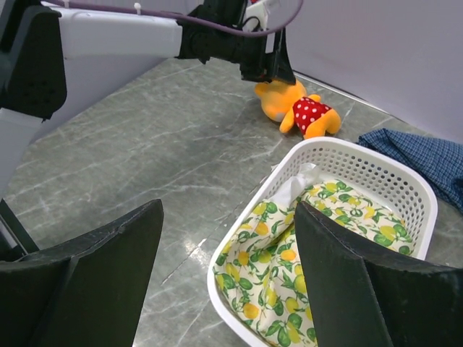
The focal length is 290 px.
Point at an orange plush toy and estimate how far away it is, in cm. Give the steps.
Position in the image: (286, 104)
Edges: (280, 126), (308, 95)
Size in the image = sqrt((308 - 280)^2 + (126 - 95)^2) = 42 px
Physical size: about 8.9 cm
Depth = focal length * physical size / size in the image = 290 * 8.9 / 42 = 61.5 cm
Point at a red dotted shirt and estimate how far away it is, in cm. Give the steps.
Position in the image: (307, 110)
Edges: (295, 123), (317, 102)
Size in the image = sqrt((317 - 295)^2 + (123 - 102)^2) = 30 px
Physical size: about 6.2 cm
Depth = focal length * physical size / size in the image = 290 * 6.2 / 30 = 59.9 cm
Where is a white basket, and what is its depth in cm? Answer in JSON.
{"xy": [377, 176], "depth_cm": 49.4}
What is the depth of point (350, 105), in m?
0.69
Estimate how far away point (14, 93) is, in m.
0.32
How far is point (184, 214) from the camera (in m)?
0.54
